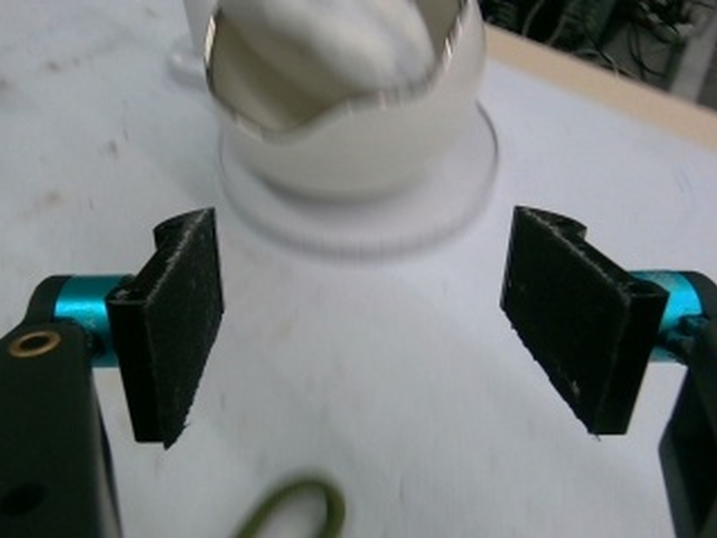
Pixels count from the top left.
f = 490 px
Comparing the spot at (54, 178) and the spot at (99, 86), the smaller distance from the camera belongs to the spot at (54, 178).
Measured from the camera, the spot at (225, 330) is 228 millimeters away.
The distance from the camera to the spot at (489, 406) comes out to 211 millimeters.
